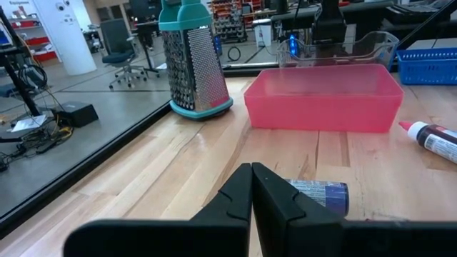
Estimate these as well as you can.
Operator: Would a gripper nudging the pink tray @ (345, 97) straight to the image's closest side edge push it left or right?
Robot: right
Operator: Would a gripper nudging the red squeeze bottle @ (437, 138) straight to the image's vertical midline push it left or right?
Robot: left
